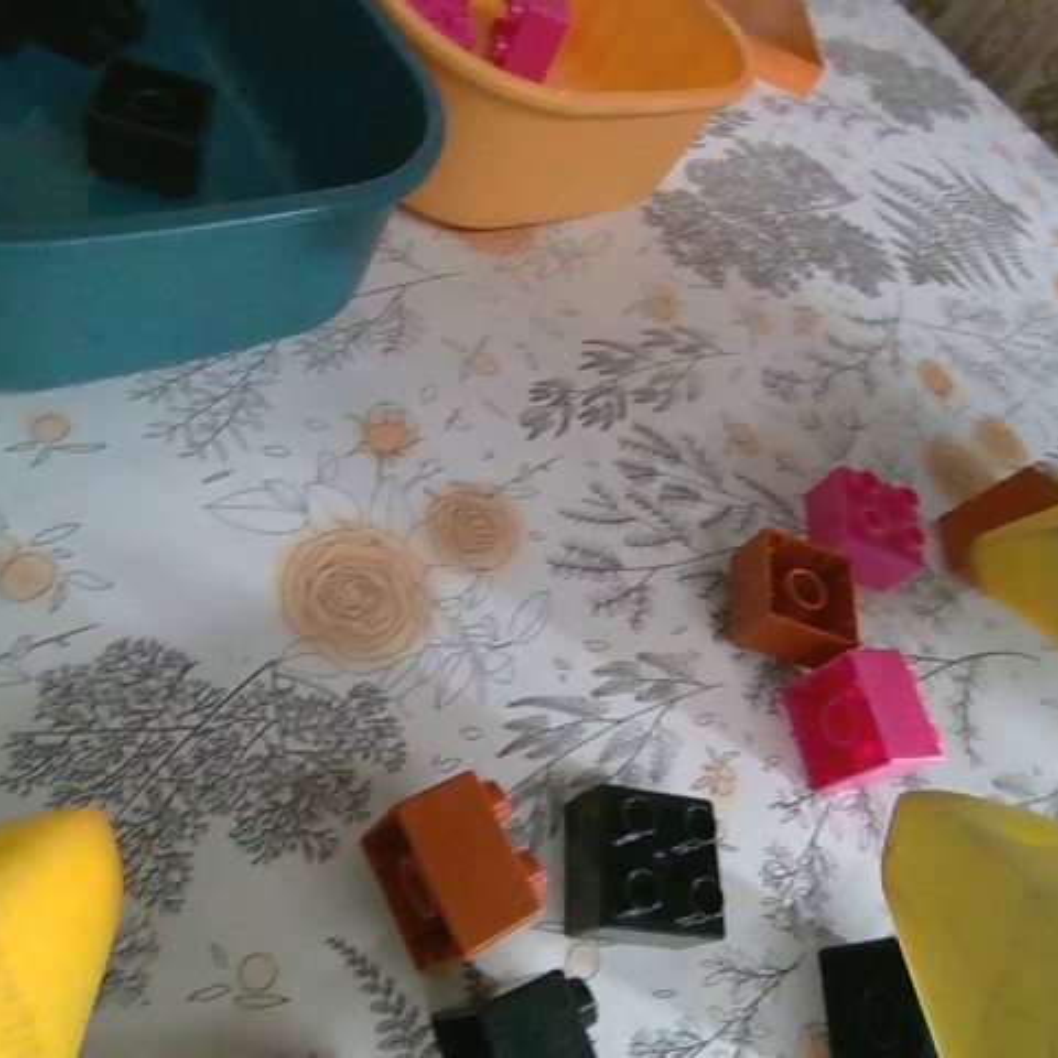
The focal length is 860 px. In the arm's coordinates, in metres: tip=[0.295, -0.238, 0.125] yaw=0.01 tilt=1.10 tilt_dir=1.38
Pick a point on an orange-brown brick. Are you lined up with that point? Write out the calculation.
Orange-brown brick: pixel (459, 887)
Going straight down, the gripper lands at: (320, 978)
Error right in the image ≈ 0.020 m
Error up in the image ≈ 0.013 m
Image right, in the arm's axes = (cos(yaw), sin(yaw)) = (cos(0.01), sin(0.01)) = (1.000, 0.010)
Image up, in the arm's axes = (-sin(yaw), cos(yaw)) = (-0.010, 1.000)
Move = error right * image right + error up * image up = 0.020 * (1.000, 0.010) + 0.013 * (-0.010, 1.000) = (0.020, 0.013) m
New position = tip + move = (0.295, -0.238) + (0.020, 0.013) = (0.315, -0.225) m
Distance to move = sqrt(0.020^2 + 0.013^2) = 0.024 m
Lined up (within 0.02 m)? 0.024 >= 0.02, so no
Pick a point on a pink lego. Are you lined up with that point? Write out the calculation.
Pink lego: pixel (865, 728)
Going straight down, the gripper lands at: (320, 978)
Error right in the image ≈ 0.135 m
Error up in the image ≈ 0.061 m
Image right, in the arm's axes = (cos(yaw), sin(yaw)) = (cos(0.01), sin(0.01)) = (1.000, 0.010)
Image up, in the arm's axes = (-sin(yaw), cos(yaw)) = (-0.010, 1.000)
Move = error right * image right + error up * image up = 0.135 * (1.000, 0.010) + 0.061 * (-0.010, 1.000) = (0.134, 0.062) m
New position = tip + move = (0.295, -0.238) + (0.134, 0.062) = (0.429, -0.176) m
Distance to move = sqrt(0.134^2 + 0.062^2) = 0.148 m
Lined up (within 0.02 m)? 0.148 >= 0.02, so no
